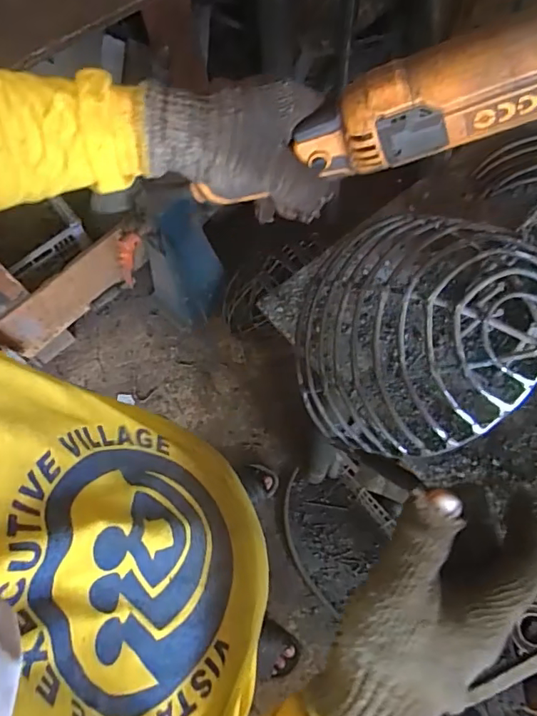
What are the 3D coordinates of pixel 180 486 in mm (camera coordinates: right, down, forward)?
(-56, 81, 329)

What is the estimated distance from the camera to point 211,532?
13.04 inches

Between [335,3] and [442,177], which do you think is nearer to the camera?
[442,177]

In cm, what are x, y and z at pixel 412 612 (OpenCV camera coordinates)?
(7.0, 12.3, 25.3)

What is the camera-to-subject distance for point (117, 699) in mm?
245

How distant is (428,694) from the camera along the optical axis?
9.83 inches

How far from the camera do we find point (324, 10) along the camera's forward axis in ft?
4.04

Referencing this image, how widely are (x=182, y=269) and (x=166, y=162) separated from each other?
3.373 feet

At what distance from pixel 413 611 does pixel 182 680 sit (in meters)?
0.14

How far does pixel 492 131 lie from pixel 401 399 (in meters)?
0.23

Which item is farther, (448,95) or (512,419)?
(512,419)

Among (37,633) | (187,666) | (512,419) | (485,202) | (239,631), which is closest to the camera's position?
(37,633)

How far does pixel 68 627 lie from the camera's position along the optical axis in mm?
225

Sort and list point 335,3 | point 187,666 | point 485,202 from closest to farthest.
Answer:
point 187,666 < point 485,202 < point 335,3

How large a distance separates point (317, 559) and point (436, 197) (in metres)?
0.95

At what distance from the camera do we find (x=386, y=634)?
25.2cm

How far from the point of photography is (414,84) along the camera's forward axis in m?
0.32

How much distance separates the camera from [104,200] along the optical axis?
1.31m

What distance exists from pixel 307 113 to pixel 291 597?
1111 mm

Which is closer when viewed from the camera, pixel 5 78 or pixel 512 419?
pixel 5 78

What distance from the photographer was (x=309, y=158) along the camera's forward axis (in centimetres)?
37.3

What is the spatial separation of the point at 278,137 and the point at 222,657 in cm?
33.8

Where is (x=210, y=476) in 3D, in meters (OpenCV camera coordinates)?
(-0.041, 0.083, 0.364)
